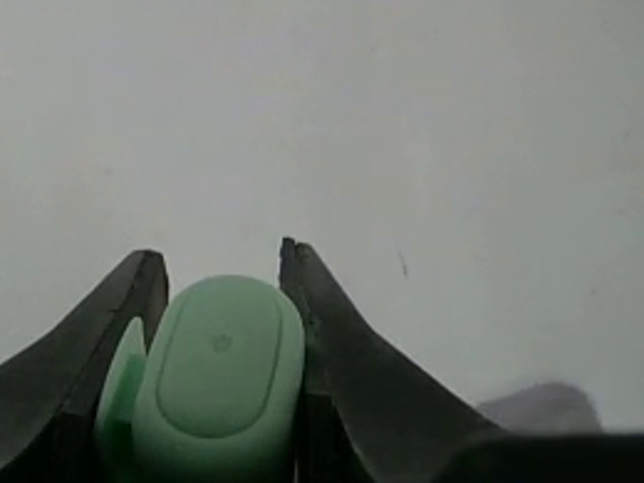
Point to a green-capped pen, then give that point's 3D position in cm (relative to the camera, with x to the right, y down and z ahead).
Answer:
(216, 397), at (-0.9, 1.3, 8.7)

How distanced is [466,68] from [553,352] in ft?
0.38

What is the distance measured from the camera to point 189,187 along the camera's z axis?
35.9 cm

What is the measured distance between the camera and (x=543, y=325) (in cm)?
33.9

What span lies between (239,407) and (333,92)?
29.8cm

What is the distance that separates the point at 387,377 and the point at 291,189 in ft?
0.87

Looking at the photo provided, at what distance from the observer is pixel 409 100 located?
37.3 cm

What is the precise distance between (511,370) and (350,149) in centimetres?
9.8

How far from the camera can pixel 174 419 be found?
8.5cm

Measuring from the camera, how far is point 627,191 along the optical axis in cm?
35.8

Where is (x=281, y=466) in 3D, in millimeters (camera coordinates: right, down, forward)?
(-4, 19, 87)

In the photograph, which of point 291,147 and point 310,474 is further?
point 291,147

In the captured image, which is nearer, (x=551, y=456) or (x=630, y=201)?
(x=551, y=456)

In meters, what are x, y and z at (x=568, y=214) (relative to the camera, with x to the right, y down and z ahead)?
(0.087, -0.010, 0.355)

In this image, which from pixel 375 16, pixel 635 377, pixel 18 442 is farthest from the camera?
pixel 375 16

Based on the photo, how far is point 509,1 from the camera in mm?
392

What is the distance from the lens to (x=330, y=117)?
0.37 meters

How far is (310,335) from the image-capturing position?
106 millimetres
